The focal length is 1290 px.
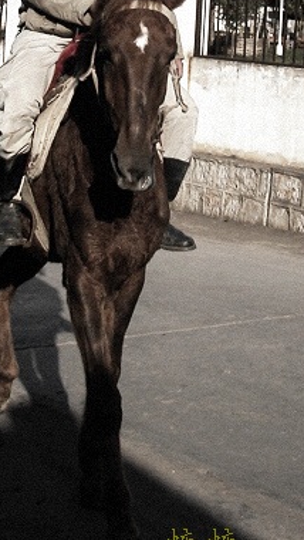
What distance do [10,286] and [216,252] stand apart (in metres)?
5.13

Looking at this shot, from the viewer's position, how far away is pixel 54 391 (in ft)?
24.4

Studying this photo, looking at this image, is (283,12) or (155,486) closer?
(155,486)

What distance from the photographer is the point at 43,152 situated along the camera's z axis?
18.9 ft

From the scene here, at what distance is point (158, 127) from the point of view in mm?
5138

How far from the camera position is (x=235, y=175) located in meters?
13.3

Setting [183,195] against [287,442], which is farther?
[183,195]

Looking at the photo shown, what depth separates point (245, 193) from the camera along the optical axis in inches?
521

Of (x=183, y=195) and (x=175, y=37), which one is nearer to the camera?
(x=175, y=37)

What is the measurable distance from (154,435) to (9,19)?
36.9 ft

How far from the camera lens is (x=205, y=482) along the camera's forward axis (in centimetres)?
598

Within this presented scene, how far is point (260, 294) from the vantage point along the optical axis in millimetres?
10132

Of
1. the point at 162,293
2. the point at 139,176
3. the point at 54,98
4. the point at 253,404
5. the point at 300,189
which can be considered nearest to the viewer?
the point at 139,176

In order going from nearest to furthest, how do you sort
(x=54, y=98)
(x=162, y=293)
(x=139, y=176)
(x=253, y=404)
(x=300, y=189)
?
(x=139, y=176)
(x=54, y=98)
(x=253, y=404)
(x=162, y=293)
(x=300, y=189)

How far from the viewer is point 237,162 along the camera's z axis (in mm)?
13359

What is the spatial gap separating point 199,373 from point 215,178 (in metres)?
6.03

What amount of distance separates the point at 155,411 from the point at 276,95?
22.1 ft

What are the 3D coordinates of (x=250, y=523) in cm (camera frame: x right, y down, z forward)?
(42, 107, 550)

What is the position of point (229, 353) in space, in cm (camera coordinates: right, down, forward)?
(49, 53, 825)

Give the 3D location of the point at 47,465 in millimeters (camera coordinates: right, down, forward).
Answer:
(-500, 933, 6181)

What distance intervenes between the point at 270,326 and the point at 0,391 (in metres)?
2.66

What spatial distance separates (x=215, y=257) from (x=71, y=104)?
6161 millimetres

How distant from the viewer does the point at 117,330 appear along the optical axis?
556 cm
